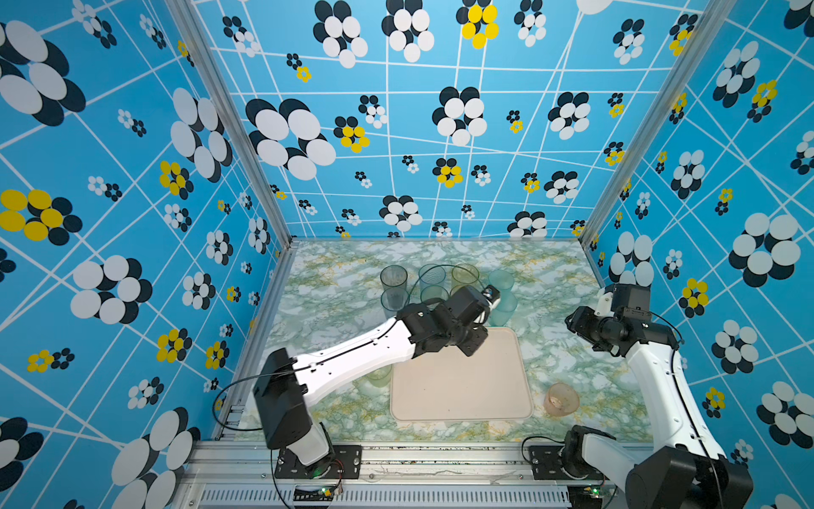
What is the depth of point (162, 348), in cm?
67.2
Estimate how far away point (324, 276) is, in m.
1.123
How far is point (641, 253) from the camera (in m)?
0.971
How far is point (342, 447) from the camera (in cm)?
77.0
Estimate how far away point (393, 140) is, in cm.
96.2
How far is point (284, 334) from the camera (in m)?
0.977
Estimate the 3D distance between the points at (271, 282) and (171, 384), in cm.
50.3
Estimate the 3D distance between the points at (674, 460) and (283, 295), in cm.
104.9
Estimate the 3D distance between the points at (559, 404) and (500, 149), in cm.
76.2
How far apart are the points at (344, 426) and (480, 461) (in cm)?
35.5
